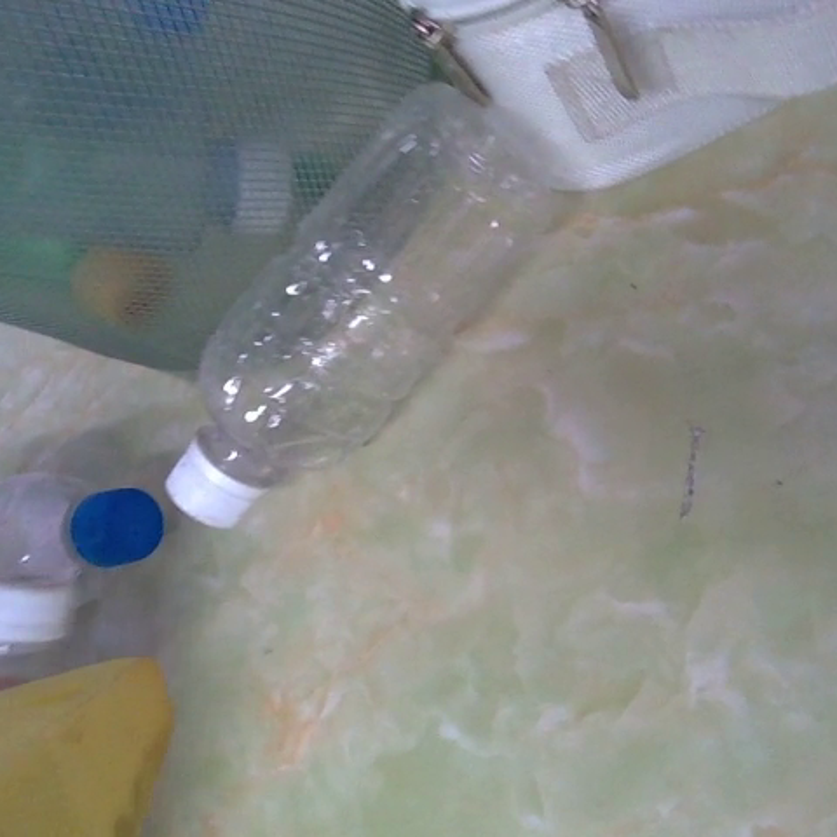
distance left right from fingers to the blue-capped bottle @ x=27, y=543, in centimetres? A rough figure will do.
left by 18

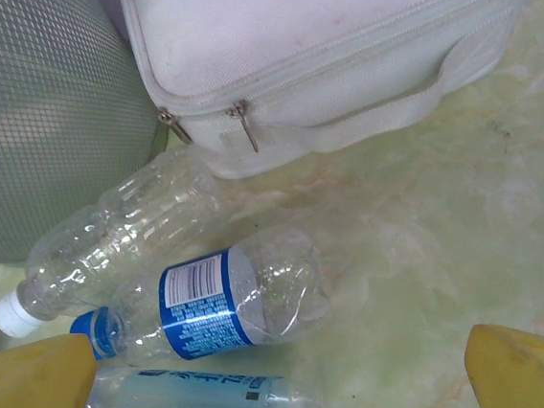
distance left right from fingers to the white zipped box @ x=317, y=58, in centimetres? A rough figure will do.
right by 2

